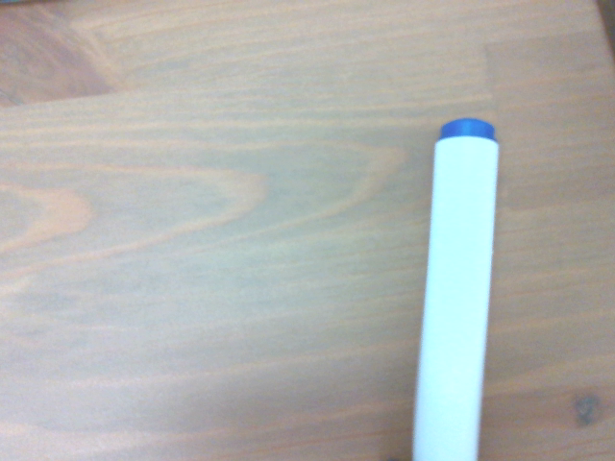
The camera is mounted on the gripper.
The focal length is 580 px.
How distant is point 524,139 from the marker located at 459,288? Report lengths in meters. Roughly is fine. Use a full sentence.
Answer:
Going straight from the marker located at 459,288 to point 524,139 covers 0.05 meters.
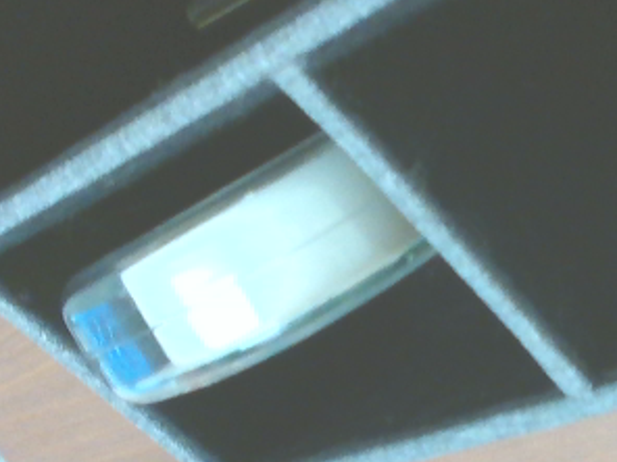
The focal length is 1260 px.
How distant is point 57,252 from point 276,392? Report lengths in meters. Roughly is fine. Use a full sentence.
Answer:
Going straight from point 276,392 to point 57,252 covers 0.06 meters.
